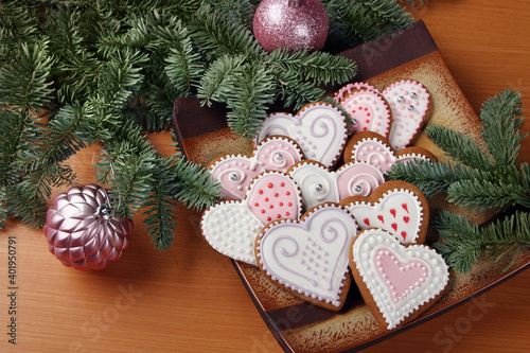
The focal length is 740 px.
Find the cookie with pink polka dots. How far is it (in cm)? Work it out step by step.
Pixel: (250, 215)
Endpoints: (210, 244), (295, 182)
Size in pixels = √((295 − 210)² + (244 − 182)²) = 105 px
Real size ≈ 7.2 cm
Depth = focal length × real size / size in pixels = 740 × 7.2 / 105 = 50.7 cm
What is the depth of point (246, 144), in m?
0.55
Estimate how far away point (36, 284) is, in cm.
53.2
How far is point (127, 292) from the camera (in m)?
0.53
